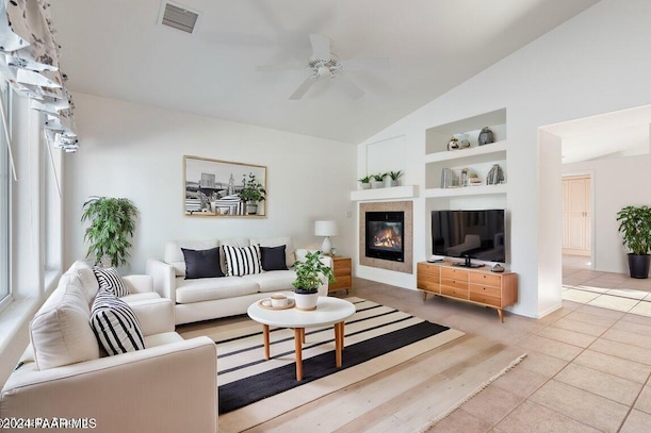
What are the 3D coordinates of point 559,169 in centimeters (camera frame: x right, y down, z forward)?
(310, -62, 413)

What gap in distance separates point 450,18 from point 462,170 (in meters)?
2.30

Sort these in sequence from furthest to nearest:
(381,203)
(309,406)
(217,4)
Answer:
(381,203)
(217,4)
(309,406)

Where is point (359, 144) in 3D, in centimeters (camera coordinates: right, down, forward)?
(66, -140, 609)

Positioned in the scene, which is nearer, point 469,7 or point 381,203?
point 469,7

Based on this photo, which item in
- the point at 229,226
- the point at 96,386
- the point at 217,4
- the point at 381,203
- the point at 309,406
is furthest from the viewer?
the point at 381,203

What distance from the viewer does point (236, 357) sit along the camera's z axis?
2697mm

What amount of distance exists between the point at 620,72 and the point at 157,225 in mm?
5393

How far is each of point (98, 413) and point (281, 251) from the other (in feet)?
10.5

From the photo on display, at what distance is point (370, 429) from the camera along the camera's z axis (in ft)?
5.96

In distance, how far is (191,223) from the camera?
4.34 m

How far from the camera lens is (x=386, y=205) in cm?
557

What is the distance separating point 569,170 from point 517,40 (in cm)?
489

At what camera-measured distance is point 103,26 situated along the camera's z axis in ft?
8.87

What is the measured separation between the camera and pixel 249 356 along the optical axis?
107 inches

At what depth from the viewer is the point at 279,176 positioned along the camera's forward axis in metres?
5.13

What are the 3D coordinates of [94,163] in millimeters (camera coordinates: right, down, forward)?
(-2677, -619, 3726)

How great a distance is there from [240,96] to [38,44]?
288cm

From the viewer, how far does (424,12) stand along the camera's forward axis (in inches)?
119

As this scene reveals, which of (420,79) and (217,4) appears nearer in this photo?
(217,4)

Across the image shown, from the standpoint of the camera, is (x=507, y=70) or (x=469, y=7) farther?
(x=507, y=70)

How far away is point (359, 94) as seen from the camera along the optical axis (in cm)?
333

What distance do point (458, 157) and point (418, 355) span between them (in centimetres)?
293
